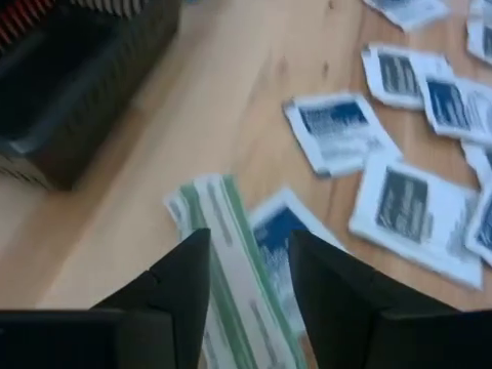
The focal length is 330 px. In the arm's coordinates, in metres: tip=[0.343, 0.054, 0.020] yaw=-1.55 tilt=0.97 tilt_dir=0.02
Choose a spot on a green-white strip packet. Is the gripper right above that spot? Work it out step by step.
Green-white strip packet: at (235, 246)
Spot straight below the gripper: (247, 276)
Error right in the image ≈ -0.004 m
Error up in the image ≈ 0.013 m
Image right, in the arm's axes = (cos(yaw), sin(yaw)) = (cos(-1.55), sin(-1.55)) = (0.021, -1.000)
Image up, in the arm's axes = (-sin(yaw), cos(yaw)) = (1.000, 0.021)
Move = error right × image right + error up × image up = -0.004 × (0.021, -1.000) + 0.013 × (1.000, 0.021) = (0.013, 0.004) m
Goal = tip + move = (0.343, 0.054) + (0.013, 0.004) = (0.356, 0.058) m
Distance to move = √(0.013² + 0.004²) = 0.014 m
Lined up (within 0.02 m)? 0.014 < 0.02, so yes
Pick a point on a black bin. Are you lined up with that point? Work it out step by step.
Black bin: at (35, 92)
Spot straight below the gripper: (247, 276)
Error right in the image ≈ -0.112 m
Error up in the image ≈ 0.100 m
Image right, in the arm's axes = (cos(yaw), sin(yaw)) = (cos(-1.55), sin(-1.55)) = (0.021, -1.000)
Image up, in the arm's axes = (-sin(yaw), cos(yaw)) = (1.000, 0.021)
Move = error right × image right + error up × image up = -0.112 × (0.021, -1.000) + 0.100 × (1.000, 0.021) = (0.098, 0.114) m
Goal = tip + move = (0.343, 0.054) + (0.098, 0.114) = (0.441, 0.168) m
Distance to move = √(0.098² + 0.114²) = 0.150 m
Lined up (within 0.02 m)? 0.150 ≥ 0.02, so no
